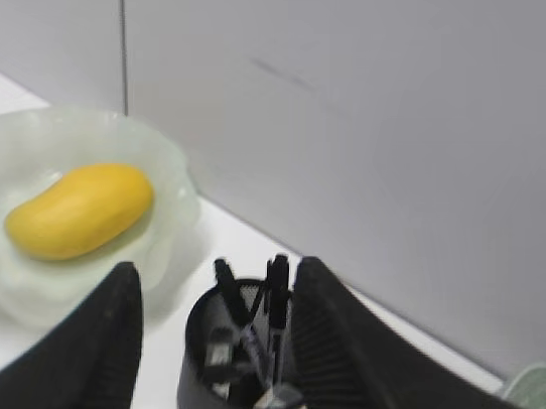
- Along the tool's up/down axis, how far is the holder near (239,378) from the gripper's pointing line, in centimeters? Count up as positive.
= -12
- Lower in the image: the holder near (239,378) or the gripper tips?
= the holder near (239,378)
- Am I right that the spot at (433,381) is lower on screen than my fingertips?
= yes
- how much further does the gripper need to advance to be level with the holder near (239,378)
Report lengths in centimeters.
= 9
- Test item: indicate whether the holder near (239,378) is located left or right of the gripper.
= right
